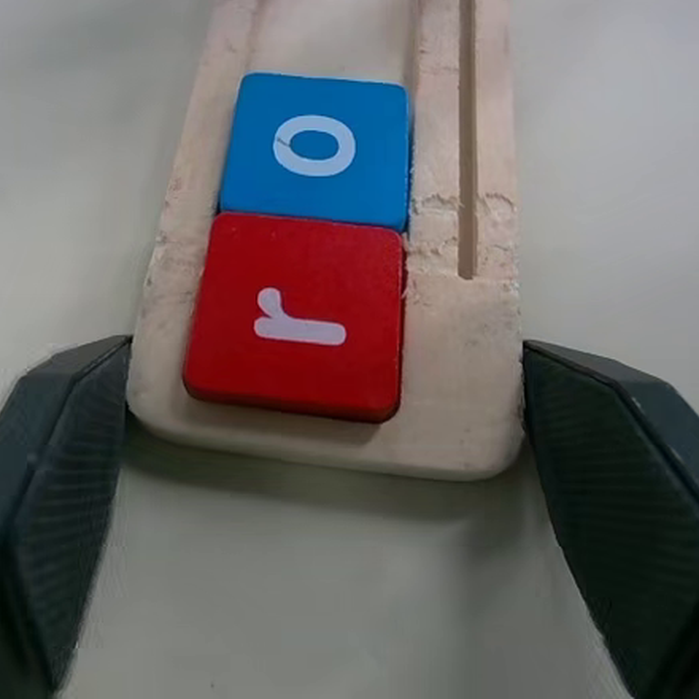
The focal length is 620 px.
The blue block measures 0.031m across.
